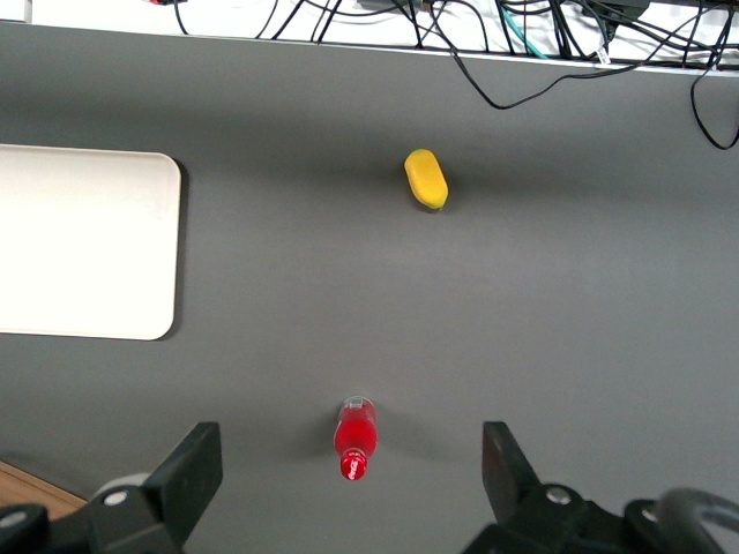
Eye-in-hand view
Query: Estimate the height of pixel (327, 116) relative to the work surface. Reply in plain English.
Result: Measured up from the work surface, pixel (327, 116) is at 0.0 inches.
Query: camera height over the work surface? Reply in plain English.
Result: The lens's height over the work surface is 25.6 inches.
